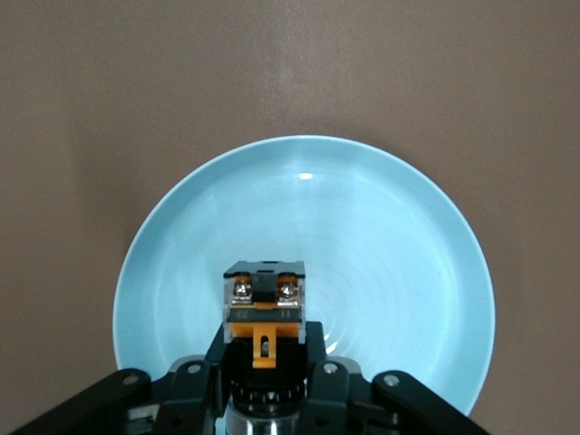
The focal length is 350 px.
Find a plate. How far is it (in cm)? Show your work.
Location: (400, 294)
Endpoints: (132, 245), (491, 286)
Size in pixels = √((491 - 132)² + (286 - 245)²) = 361 px
Real size ≈ 17.4 cm
Distance from the camera = focal length × real size / size in pixels = 350 × 17.4 / 361 = 16.9 cm
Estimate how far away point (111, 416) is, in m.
0.097
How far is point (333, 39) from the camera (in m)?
0.178
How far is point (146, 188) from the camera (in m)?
0.180
